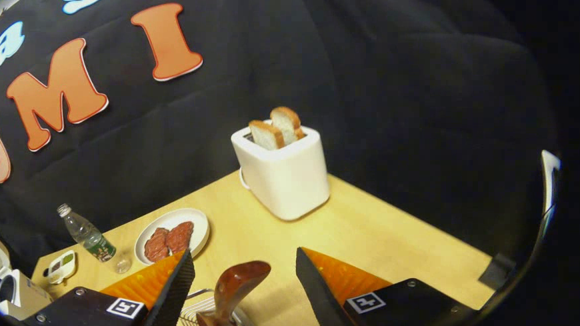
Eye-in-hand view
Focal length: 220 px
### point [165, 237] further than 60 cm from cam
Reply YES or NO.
NO.

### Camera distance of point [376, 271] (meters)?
0.252 m.

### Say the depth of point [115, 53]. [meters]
0.389 m.

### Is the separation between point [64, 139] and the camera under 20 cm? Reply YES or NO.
NO.

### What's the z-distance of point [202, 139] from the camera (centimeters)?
64.2 cm.

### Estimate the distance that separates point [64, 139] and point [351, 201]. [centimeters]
82.0 cm.

